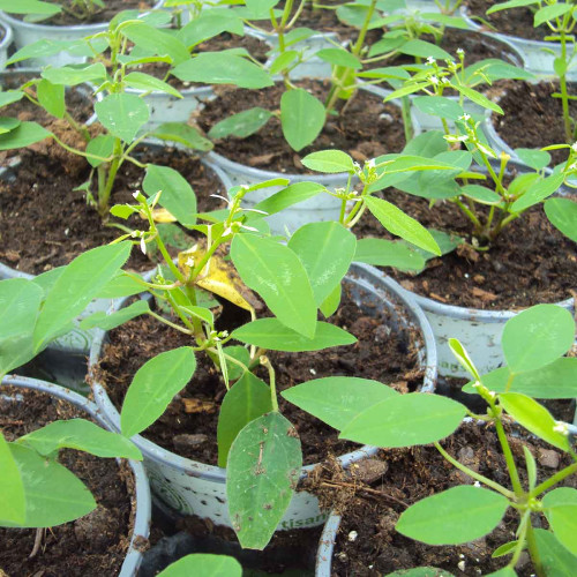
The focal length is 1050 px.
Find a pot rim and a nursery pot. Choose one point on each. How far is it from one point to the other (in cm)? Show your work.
Pot rim: pixel (219, 471), depth: about 37.9 cm
Nursery pot: pixel (210, 479), depth: about 38.0 cm
Offset across the image: about 0.5 cm
Depth offset = 38.0 - 37.9 = 0.1 cm
Straight-line distance = sqrt(offset across the image^2 + depth offset^2) = sqrt(0.5^2 + 0.1^2) = 0.5 cm
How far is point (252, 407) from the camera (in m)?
0.376
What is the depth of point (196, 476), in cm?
38.0
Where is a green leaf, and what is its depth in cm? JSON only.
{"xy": [262, 478], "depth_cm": 35.0}
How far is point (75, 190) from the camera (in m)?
0.518
